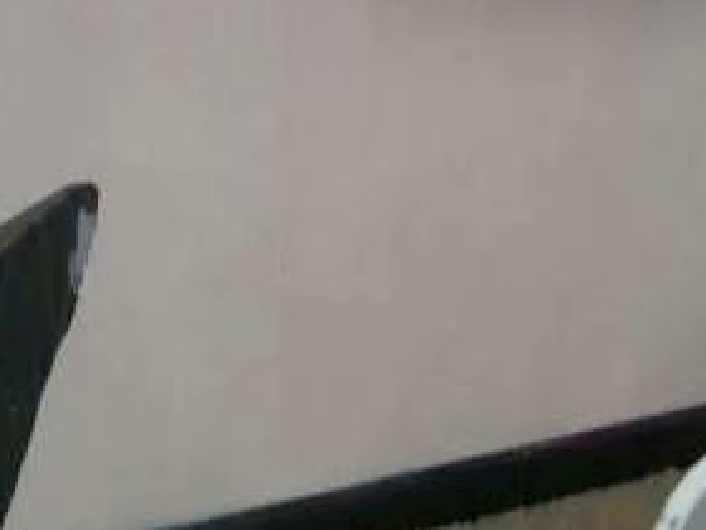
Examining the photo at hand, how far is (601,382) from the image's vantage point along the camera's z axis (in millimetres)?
699

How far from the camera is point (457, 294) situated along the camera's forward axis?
0.61 m

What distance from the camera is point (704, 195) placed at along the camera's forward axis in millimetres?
626

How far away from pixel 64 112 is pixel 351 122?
0.17m

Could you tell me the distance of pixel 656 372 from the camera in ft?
2.33

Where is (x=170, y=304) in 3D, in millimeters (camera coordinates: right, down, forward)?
(-120, 19, 539)

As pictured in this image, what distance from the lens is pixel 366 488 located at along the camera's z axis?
0.68 m

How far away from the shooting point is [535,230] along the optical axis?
597 millimetres

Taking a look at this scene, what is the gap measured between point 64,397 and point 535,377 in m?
0.37

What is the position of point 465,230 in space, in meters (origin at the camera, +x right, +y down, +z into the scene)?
(0.080, -0.019, 0.579)

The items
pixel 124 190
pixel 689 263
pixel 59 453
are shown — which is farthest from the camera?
pixel 689 263

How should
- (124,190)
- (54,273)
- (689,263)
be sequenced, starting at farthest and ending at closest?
(689,263)
(124,190)
(54,273)

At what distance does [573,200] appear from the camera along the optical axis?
0.59 m

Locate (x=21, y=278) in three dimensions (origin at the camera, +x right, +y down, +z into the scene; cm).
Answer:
(-4.4, 0.1, 10.7)

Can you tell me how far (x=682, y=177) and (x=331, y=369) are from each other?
0.28 metres

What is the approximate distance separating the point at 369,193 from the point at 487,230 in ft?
0.32

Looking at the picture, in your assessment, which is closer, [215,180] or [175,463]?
[215,180]

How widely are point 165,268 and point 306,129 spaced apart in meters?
0.11

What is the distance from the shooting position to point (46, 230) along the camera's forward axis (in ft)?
0.37

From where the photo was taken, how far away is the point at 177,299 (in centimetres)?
53.9

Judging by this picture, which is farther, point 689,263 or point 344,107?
point 689,263

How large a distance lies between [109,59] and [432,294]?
265mm

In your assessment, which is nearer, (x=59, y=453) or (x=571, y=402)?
(x=59, y=453)
